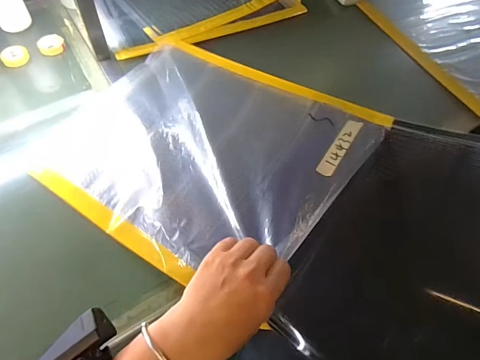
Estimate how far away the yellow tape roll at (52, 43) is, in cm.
67.1
